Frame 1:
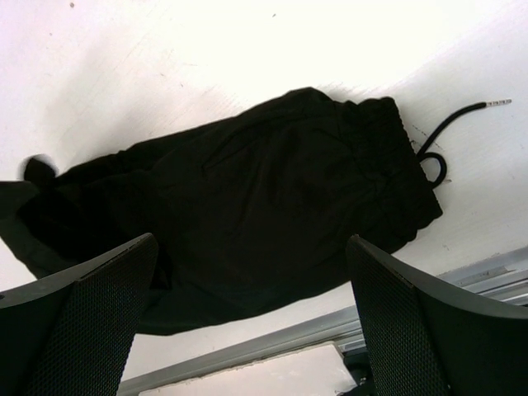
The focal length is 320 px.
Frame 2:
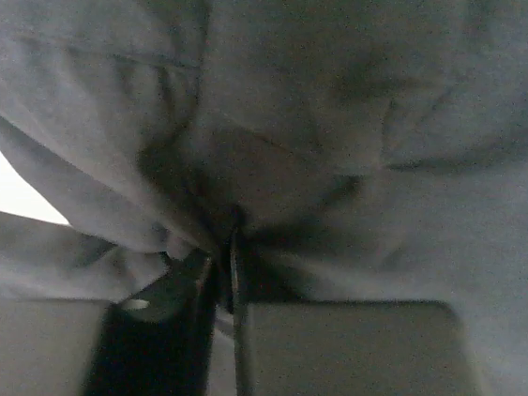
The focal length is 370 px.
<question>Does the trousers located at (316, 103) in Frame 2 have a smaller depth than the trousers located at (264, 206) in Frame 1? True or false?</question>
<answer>True</answer>
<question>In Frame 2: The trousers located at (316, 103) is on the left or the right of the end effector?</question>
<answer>Right</answer>
